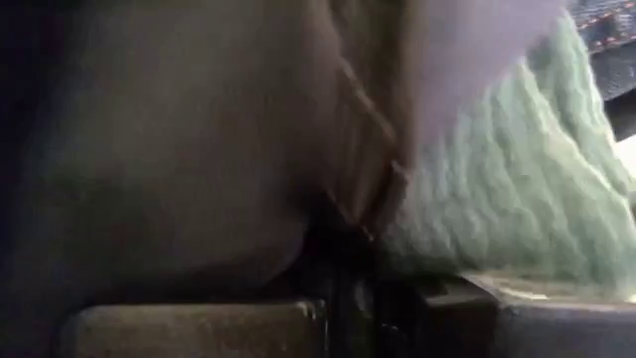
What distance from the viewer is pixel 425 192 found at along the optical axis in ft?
0.222

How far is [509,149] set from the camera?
2.79 inches

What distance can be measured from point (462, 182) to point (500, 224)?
0.038 feet

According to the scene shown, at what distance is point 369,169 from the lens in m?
0.068

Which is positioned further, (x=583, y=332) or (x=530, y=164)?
(x=530, y=164)

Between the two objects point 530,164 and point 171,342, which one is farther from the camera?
point 530,164

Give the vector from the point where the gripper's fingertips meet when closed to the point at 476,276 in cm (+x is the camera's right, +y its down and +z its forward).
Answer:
(2.3, 0.2, -4.1)

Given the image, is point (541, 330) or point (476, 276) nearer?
point (541, 330)

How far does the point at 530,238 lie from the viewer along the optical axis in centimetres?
6.7

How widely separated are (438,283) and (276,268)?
0.034 metres

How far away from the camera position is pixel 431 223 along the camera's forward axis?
6.8 cm

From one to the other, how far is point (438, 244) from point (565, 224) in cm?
2.7

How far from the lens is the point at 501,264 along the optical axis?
0.067m

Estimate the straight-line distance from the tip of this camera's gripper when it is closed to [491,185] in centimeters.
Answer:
5.1

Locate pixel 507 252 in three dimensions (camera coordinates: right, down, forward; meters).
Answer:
(0.039, 0.015, 0.067)

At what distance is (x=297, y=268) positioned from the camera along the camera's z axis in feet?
0.230

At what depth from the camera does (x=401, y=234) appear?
0.068m

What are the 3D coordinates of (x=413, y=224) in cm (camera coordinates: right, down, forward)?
(2.0, 0.9, 6.8)

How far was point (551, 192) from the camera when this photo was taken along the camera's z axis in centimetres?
6.8

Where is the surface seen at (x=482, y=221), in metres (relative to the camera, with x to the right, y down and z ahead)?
(0.034, 0.009, 0.067)

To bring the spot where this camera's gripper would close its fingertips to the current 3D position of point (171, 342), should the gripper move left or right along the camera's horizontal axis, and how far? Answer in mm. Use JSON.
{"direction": "left", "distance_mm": 27}
